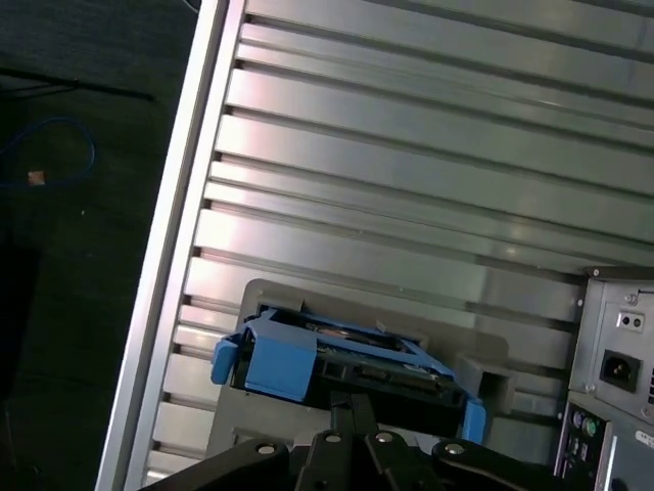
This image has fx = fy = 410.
Can you tell me whether the spot at x=198, y=113 or the blue-framed disk at x=308, y=358 is closer to the camera?

blue-framed disk at x=308, y=358

camera to the spot at x=279, y=81 distance pls
Answer in inches.

13

If I drew a straight line from the blue-framed disk at x=308, y=358 to the spot at x=462, y=310, how long would it be (inches)?

8

Tell me how far into the scene the spot at x=334, y=194 sits, measured from the camera. Answer in inches.

13

